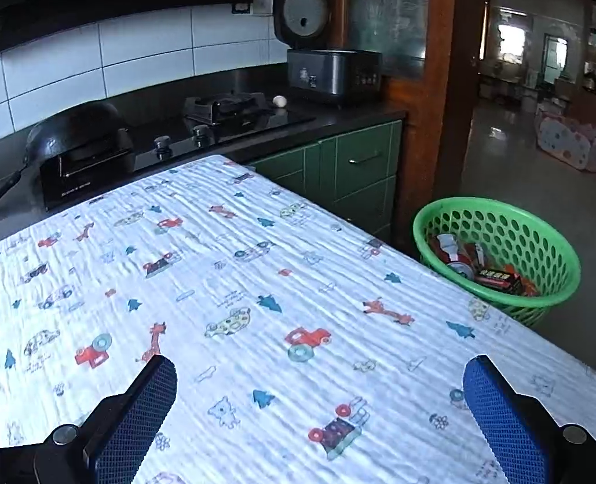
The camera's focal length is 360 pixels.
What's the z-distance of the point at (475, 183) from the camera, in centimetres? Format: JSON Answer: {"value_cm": 249.0}
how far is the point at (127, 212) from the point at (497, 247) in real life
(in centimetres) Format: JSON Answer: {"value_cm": 64.7}
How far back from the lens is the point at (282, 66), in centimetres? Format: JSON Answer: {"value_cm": 134.7}
